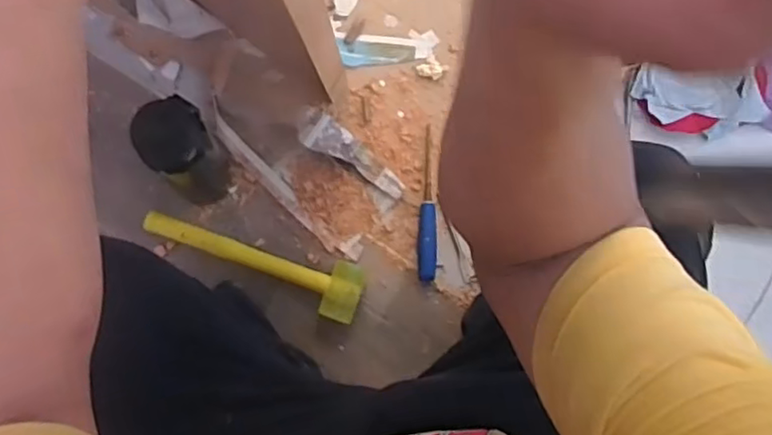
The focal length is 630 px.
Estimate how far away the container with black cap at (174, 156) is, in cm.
80.4
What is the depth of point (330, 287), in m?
0.871
